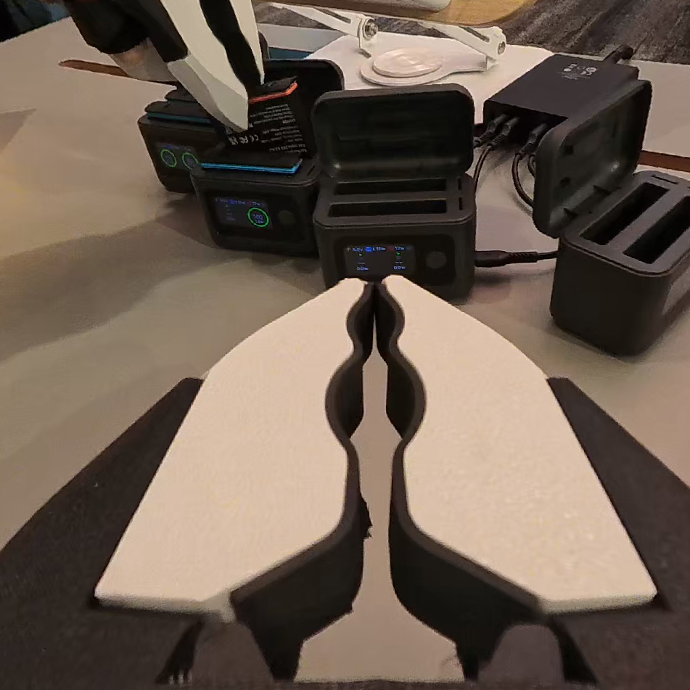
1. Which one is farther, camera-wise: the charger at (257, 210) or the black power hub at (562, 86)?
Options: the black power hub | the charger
the black power hub
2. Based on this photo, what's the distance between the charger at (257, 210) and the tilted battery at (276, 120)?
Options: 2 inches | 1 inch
2 inches
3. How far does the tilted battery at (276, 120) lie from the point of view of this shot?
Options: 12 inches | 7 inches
12 inches
